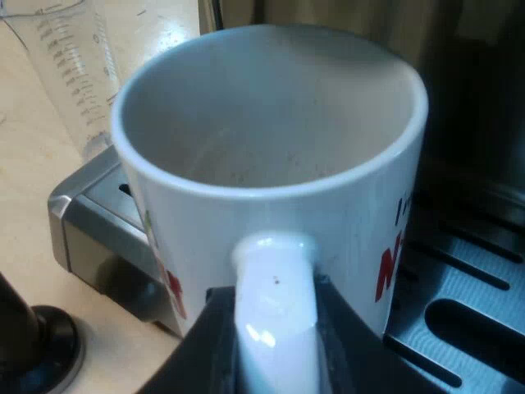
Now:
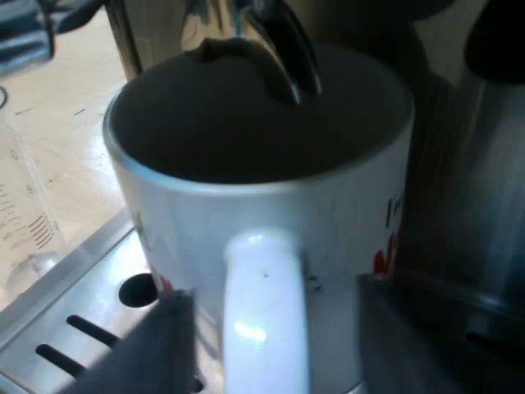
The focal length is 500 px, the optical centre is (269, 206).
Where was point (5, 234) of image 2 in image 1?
[83, 110]
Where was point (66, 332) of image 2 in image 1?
hidden
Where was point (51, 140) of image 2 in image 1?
[115, 37]
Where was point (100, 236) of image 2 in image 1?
hidden
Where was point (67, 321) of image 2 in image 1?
hidden
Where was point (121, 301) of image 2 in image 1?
hidden
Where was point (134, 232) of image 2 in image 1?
hidden
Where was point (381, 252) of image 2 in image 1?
on the gripper
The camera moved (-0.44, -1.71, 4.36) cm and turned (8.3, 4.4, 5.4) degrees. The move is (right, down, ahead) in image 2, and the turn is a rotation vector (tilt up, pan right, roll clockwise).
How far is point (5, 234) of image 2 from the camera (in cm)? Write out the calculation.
In image 1: (83, 110)
Lens distortion: small
With the camera's turn undone = (83, 110) rotated by (-8.3, -4.4, -5.4) degrees = (36, 202)
Shift in y = 202 - 234 = -32 px
Pixels from centre = 202 - 206 = -4 px
Depth = (focal length * move down - pixels from centre * move ahead) / shift = (500 * (-1.71) - (-4) * 4.36) / (-32) = (-855 - (-17.44)) / (-32) = -837.56 / (-32) = 26.2 cm
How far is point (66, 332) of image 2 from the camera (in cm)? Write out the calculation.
In image 1: hidden, so can't triangulate
Estimated depth ≈ 19.8 cm
